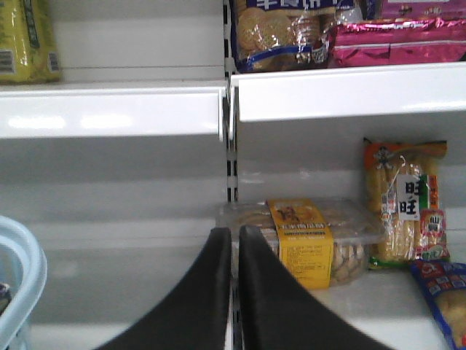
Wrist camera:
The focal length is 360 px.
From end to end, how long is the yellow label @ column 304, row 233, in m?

0.149 m.

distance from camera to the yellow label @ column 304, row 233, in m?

0.501 m.

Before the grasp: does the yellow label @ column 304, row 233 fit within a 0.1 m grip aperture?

Yes.

